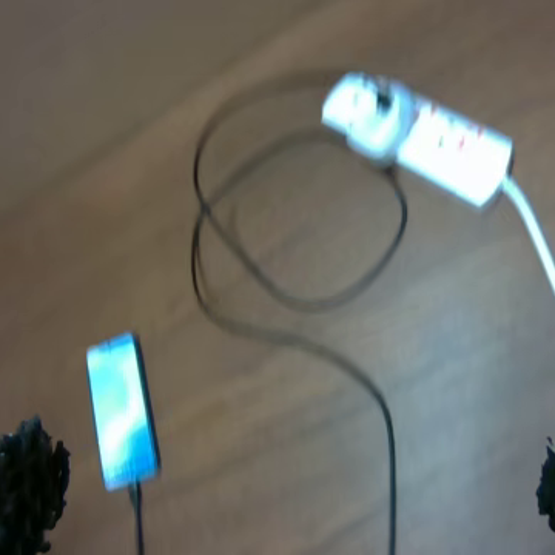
My fingers vs the white plug at column 401, row 130: how far apart, left to right? In inches, please. A rough figure will do. Use a full sentence.
Laterally, the white plug at column 401, row 130 lies away from the gripper tips by 3 inches right.

Along the approach axis, how far is the white plug at column 401, row 130 ahead of the jaws? In inches, please. A rough figure will do. Use a full sentence.
Ignoring sideways offset, the white plug at column 401, row 130 is ahead of the fingertips along the gripper's pointing direction by 17 inches.

